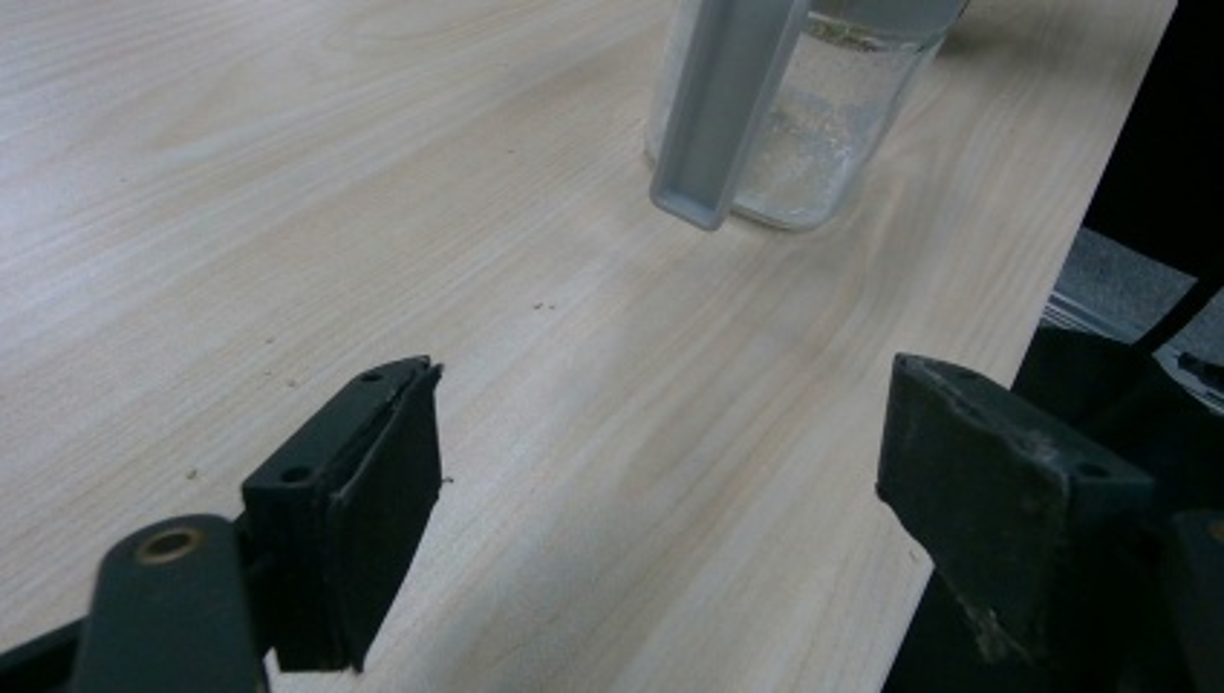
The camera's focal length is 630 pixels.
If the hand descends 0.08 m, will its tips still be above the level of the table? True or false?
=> False
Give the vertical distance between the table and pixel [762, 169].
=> Its height is 0.021 m.
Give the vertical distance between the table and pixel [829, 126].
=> Its height is 0.040 m.
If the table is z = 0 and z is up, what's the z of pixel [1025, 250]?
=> Its height is 0.000 m.
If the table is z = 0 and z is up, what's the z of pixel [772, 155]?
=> It's 0.026 m up.
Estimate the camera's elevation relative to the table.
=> The camera is at 0.136 m.
